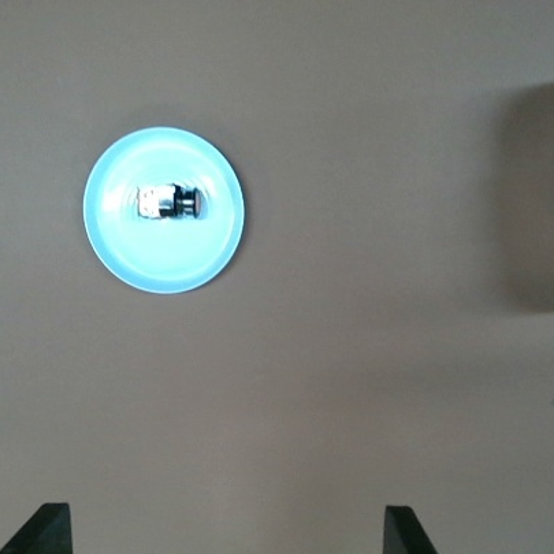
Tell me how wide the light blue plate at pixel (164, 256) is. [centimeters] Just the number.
18
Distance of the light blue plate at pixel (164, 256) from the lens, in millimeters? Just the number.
629
